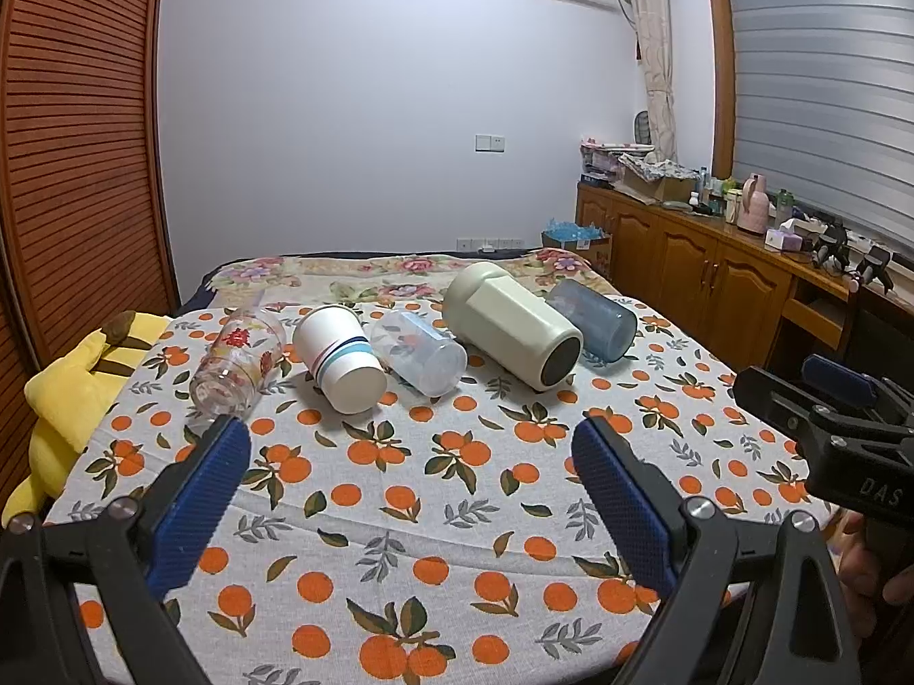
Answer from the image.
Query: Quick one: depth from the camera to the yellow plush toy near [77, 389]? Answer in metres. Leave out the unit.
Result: 0.435
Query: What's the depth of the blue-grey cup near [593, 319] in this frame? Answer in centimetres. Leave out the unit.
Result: 42.3
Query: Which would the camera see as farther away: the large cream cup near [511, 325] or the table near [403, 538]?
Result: large cream cup
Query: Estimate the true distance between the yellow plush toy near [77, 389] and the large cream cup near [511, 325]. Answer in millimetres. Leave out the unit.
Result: 574
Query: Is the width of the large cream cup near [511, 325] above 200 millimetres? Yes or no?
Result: no
